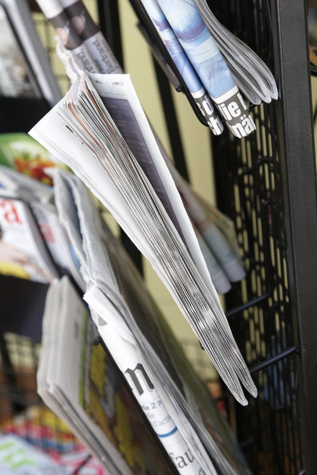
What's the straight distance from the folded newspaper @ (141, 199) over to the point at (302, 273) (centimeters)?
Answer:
18.1 cm
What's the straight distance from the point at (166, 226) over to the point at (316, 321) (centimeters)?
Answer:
18.6 cm
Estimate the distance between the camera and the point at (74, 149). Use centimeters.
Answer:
59.4 cm
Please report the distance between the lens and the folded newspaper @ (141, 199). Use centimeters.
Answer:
60.5 cm
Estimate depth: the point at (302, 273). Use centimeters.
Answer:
65.5 cm
